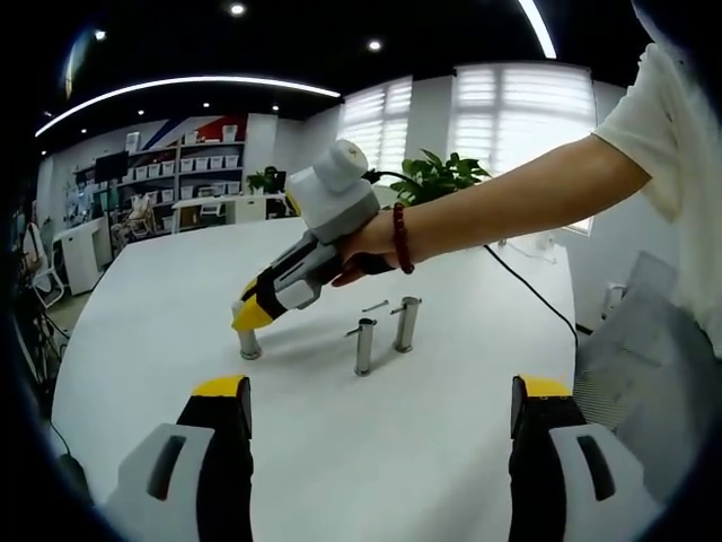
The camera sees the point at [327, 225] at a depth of 0.192 m.
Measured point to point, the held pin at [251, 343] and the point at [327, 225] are 0.156 m apart.
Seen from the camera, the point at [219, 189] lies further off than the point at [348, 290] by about 3.588 m.
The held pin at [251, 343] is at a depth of 0.229 m.
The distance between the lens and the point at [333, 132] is 4.157 m.
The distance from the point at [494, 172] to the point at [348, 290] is 2.506 m.
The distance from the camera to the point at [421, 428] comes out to 0.177 m.
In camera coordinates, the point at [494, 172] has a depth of 2.210 m.
